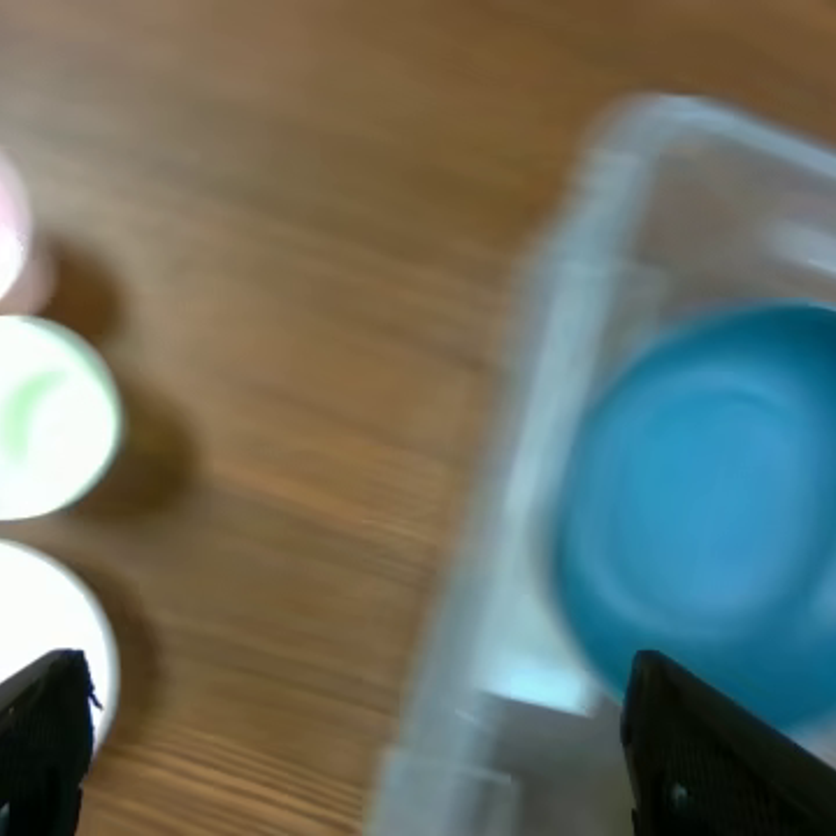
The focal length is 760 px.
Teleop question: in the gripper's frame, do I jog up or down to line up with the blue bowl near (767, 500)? down
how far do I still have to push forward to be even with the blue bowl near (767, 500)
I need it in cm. 26.2 cm
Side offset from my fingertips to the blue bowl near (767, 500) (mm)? 210 mm to the right
